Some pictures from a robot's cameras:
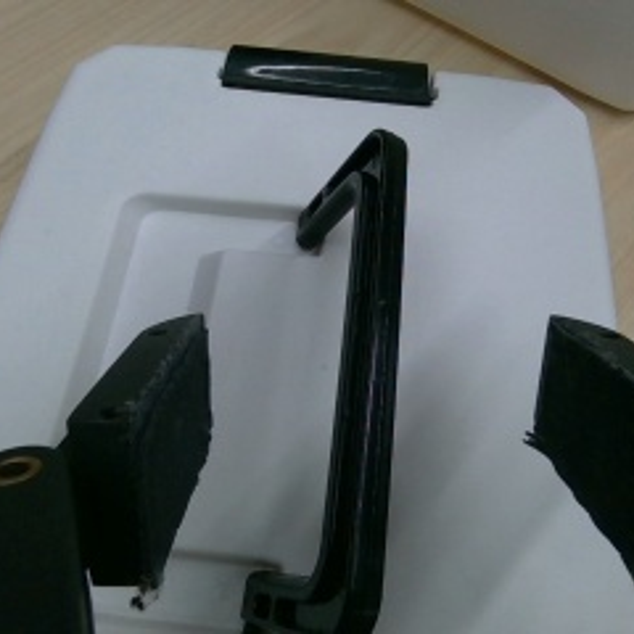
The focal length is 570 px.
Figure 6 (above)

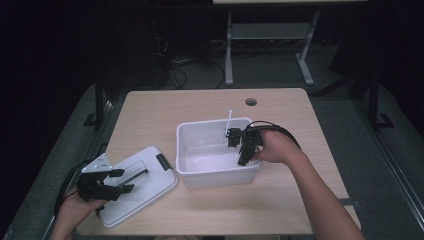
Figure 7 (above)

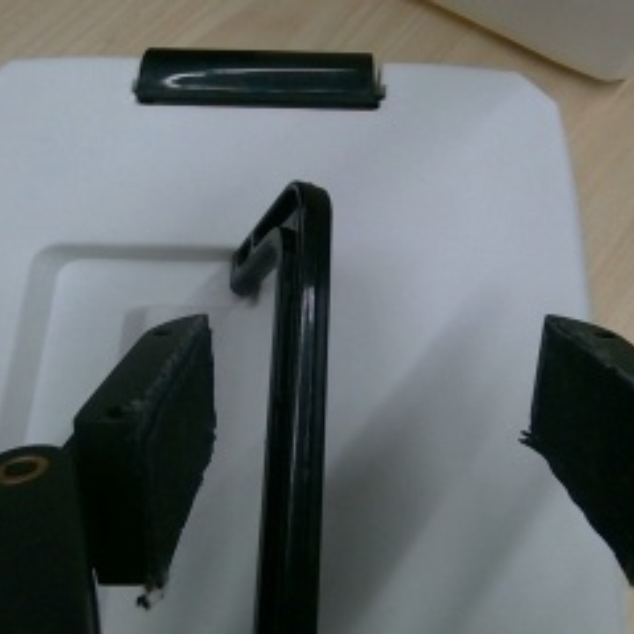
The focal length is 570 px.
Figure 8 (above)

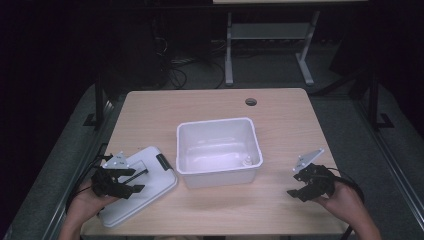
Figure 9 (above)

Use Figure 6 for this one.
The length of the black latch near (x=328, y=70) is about 6.8 centimetres.
